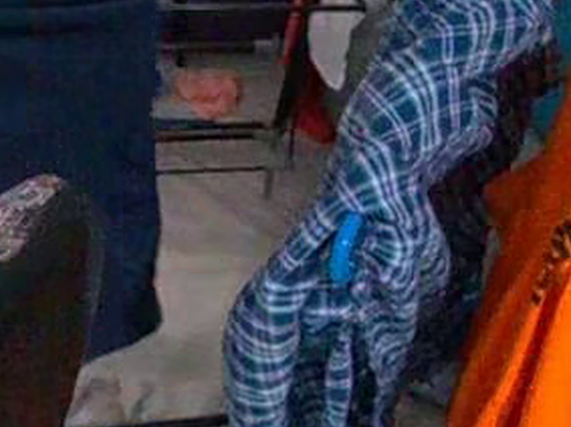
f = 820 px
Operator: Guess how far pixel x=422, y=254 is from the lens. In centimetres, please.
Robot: Roughly 43.6 centimetres from the viewpoint.
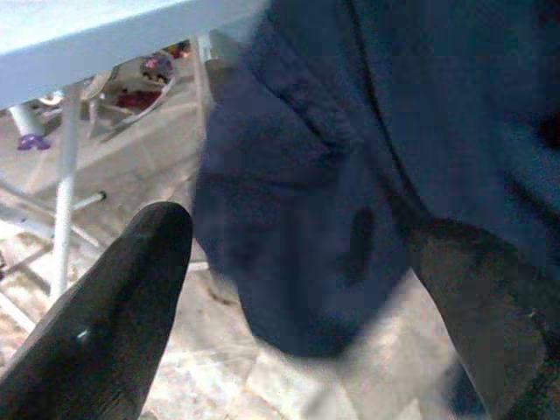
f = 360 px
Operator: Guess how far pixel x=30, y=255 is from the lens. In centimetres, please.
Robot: Roughly 97.4 centimetres from the viewpoint.
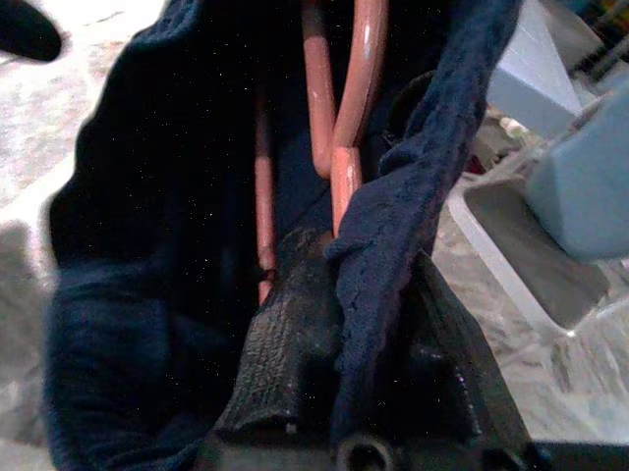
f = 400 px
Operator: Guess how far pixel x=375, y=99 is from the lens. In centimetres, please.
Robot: Roughly 8.7 centimetres from the viewpoint.
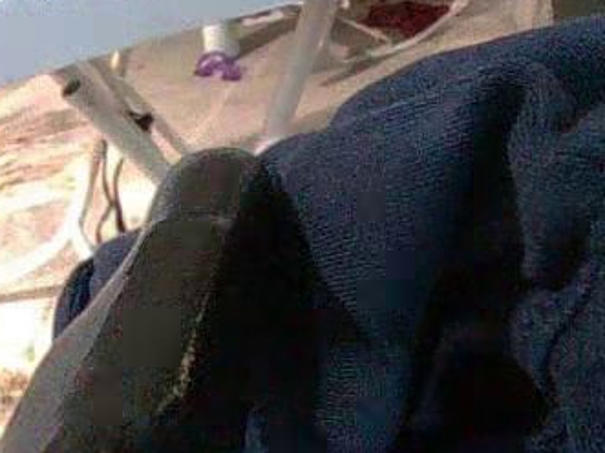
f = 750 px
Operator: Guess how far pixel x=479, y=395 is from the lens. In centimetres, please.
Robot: Roughly 9.0 centimetres from the viewpoint.
